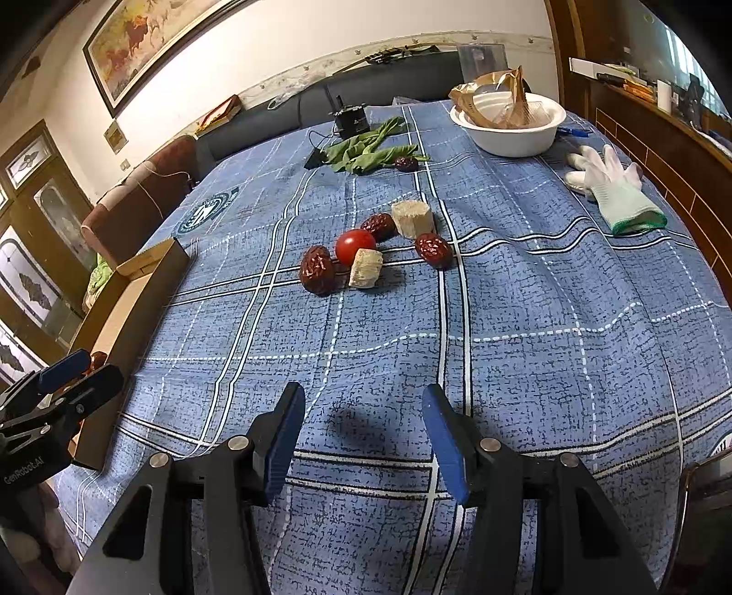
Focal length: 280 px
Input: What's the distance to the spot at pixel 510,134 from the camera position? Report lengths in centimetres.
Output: The spot at pixel 510,134 sits about 21.8 centimeters away.
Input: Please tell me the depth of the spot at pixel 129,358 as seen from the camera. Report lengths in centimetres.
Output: Roughly 22.2 centimeters from the viewpoint.
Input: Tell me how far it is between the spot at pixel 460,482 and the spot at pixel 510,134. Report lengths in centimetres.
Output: It comes to 30.8 centimeters.
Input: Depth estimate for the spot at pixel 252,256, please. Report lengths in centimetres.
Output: Close to 27.1 centimeters.
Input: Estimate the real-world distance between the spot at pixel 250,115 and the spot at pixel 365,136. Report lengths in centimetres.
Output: The distance is about 125.5 centimeters.
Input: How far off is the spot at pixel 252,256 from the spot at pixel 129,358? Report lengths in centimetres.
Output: roughly 17.9 centimeters
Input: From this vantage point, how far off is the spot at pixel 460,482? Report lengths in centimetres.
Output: Depth: 6.4 centimeters.
